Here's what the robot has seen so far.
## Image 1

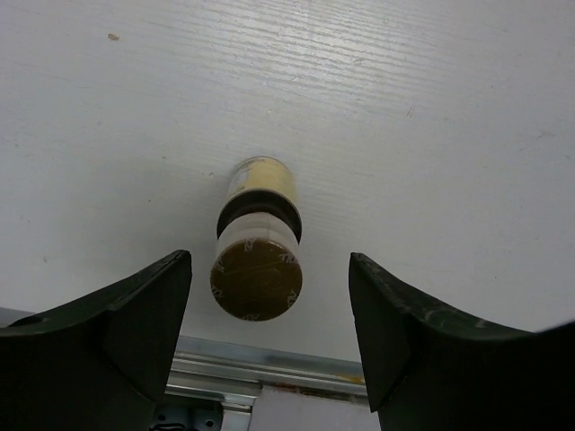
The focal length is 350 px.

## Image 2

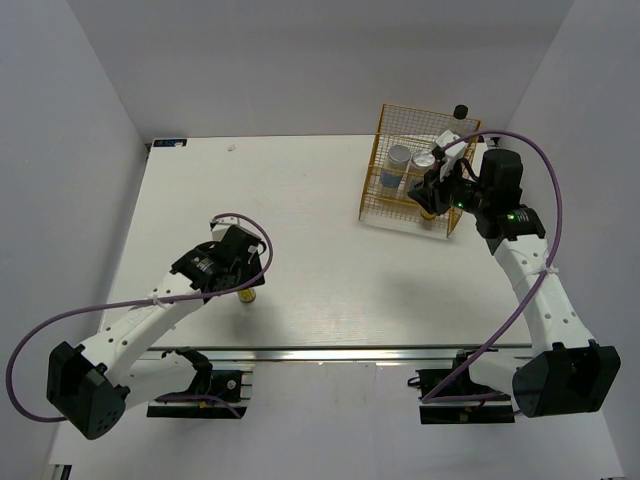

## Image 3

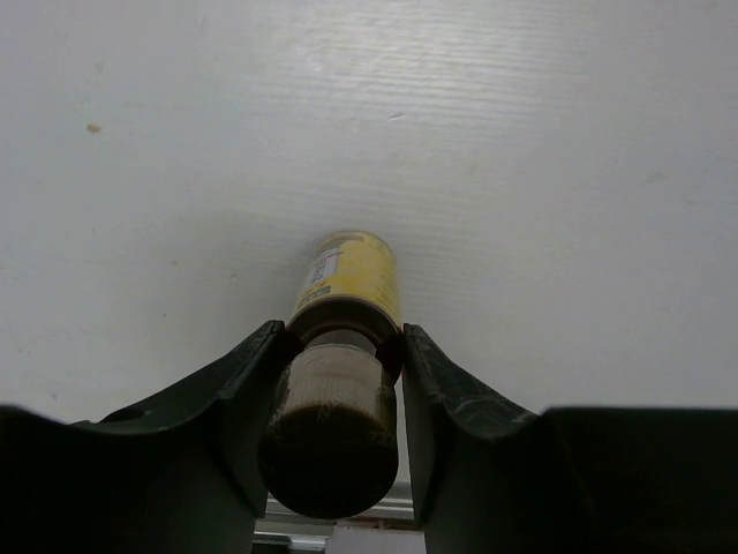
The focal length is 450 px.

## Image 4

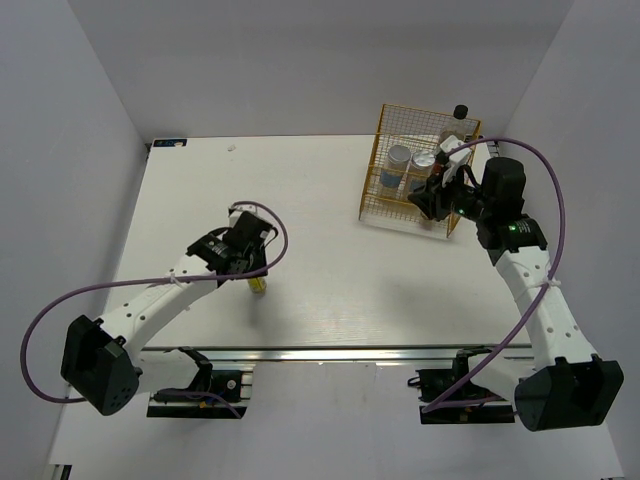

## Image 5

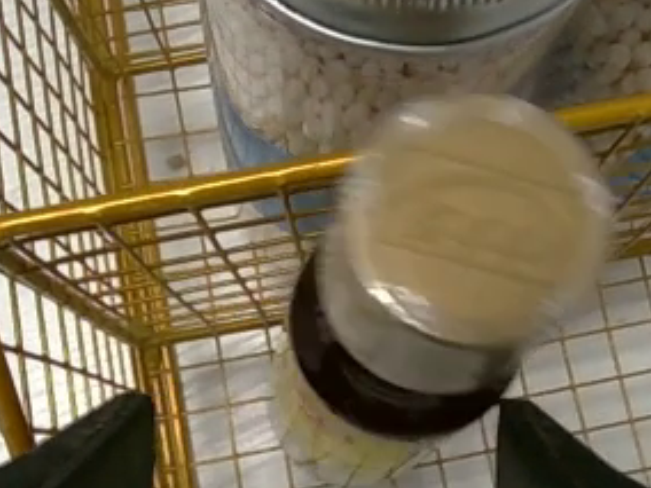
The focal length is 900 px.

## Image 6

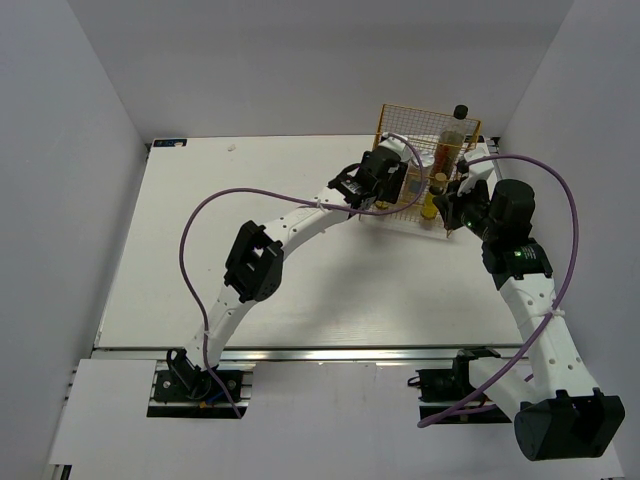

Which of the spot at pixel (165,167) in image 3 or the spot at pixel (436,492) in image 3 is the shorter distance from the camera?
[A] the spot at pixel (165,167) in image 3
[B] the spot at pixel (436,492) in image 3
B
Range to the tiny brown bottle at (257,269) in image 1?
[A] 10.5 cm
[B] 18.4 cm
A
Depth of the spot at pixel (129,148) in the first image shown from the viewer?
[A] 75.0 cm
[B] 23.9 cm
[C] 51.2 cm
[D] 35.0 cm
B
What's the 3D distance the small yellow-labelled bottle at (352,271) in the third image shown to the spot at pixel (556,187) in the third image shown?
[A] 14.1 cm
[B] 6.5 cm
A
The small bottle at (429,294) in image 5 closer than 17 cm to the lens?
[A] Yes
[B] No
A
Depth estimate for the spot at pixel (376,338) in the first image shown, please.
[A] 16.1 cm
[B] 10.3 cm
B
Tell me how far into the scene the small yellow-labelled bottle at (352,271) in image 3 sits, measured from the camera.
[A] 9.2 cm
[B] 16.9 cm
B
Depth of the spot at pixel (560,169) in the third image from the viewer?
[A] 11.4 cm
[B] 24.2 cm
B
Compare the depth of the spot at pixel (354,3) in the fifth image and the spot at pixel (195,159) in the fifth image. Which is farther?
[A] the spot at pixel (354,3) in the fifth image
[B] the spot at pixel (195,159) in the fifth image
B
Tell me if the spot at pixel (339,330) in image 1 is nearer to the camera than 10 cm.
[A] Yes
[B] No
B
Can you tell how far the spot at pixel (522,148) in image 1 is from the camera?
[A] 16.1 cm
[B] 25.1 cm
B
